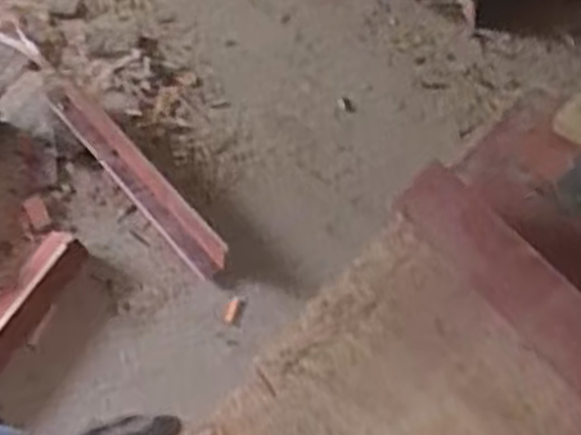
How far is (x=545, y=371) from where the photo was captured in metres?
0.603

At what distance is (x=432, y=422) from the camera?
59.4cm

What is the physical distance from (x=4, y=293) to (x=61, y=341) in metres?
0.163

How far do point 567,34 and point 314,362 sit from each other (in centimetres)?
140.7

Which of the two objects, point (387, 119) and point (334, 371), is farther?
point (387, 119)

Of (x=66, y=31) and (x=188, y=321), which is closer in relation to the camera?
(x=188, y=321)

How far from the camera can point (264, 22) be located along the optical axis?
1904 millimetres

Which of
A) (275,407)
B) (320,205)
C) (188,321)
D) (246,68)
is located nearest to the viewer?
(275,407)

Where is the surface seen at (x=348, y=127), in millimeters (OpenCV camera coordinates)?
(113, -174, 1671)

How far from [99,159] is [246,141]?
282 mm

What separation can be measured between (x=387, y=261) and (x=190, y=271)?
2.795 feet

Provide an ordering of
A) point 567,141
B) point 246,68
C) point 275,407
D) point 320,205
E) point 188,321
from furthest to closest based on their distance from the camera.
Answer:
1. point 246,68
2. point 320,205
3. point 188,321
4. point 567,141
5. point 275,407

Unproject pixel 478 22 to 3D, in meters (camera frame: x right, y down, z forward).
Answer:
(0.387, -0.402, 1.777)

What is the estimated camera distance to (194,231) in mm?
1524

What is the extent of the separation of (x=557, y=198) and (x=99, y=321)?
0.973 m

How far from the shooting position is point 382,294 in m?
0.665

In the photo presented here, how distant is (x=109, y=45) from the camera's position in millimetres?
1825

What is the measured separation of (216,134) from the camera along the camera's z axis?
1663mm

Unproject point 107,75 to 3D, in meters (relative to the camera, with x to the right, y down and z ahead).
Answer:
(-0.378, -0.294, 1.764)

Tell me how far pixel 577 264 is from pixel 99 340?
1010 millimetres

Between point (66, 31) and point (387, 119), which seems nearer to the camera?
point (387, 119)

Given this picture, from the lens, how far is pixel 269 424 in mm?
600

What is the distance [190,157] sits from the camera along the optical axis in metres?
1.660
